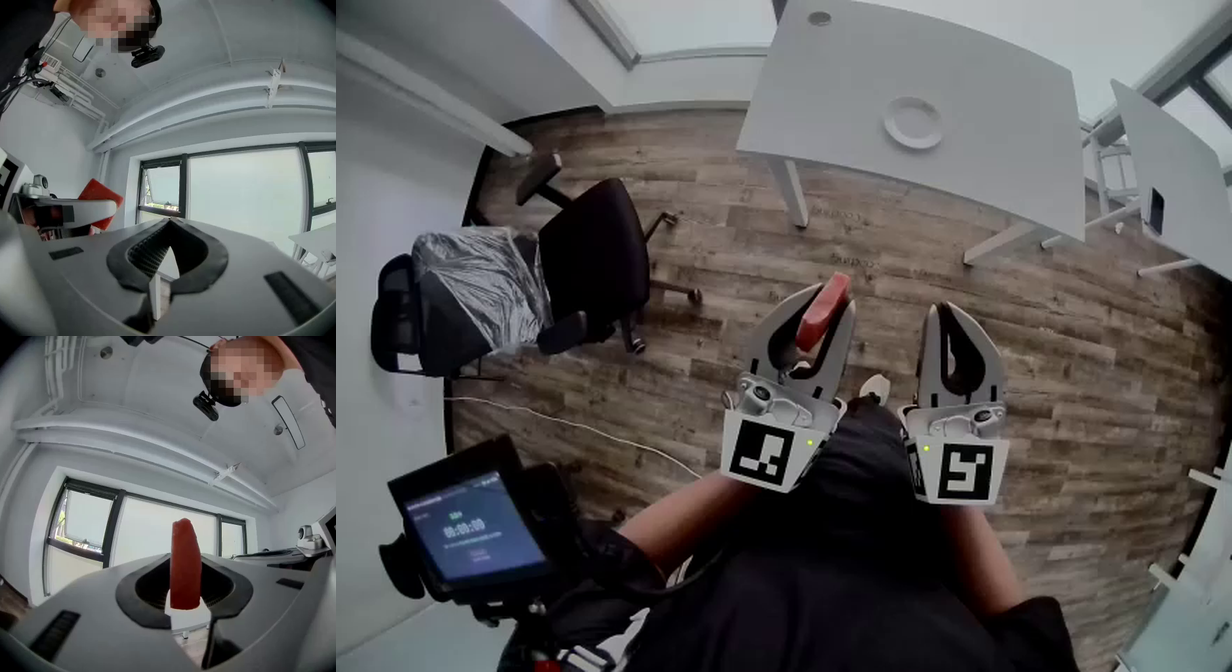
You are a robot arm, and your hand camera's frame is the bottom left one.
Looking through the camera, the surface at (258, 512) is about 1.7 meters away.
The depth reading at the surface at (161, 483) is 1.2 meters.
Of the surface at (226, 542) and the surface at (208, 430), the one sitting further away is the surface at (226, 542).
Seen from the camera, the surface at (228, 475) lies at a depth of 1.0 meters.
